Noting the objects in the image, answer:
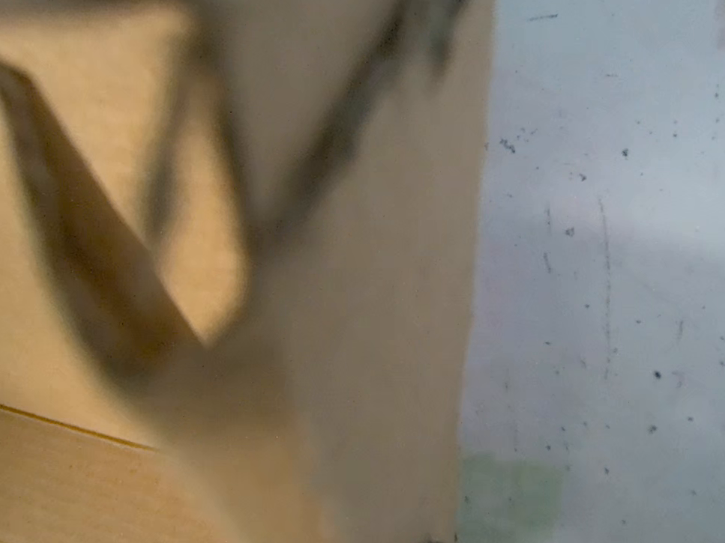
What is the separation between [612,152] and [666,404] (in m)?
0.07

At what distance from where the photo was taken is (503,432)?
0.485ft

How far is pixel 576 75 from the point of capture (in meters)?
0.17

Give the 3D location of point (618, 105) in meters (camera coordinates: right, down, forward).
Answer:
(0.082, -0.050, 0.165)

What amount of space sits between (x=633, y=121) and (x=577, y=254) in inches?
1.77

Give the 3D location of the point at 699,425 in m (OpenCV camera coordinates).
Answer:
(0.093, 0.040, 0.139)

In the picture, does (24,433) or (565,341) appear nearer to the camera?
(565,341)

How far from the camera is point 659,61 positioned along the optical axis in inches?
6.51

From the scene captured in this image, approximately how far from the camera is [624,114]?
16.3 cm

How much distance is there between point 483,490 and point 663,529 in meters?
0.05

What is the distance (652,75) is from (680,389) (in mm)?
93

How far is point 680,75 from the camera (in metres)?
0.16

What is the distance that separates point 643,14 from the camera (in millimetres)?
170

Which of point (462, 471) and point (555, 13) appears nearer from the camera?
point (462, 471)

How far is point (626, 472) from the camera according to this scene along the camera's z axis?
0.457 ft

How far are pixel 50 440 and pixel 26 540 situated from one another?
0.099 feet

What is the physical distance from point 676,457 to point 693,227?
6.3 centimetres

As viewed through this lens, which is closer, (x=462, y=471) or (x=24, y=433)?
(x=462, y=471)

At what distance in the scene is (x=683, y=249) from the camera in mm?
151

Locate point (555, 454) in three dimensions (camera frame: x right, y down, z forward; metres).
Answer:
(0.055, 0.049, 0.144)

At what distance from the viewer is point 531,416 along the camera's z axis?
14.7cm
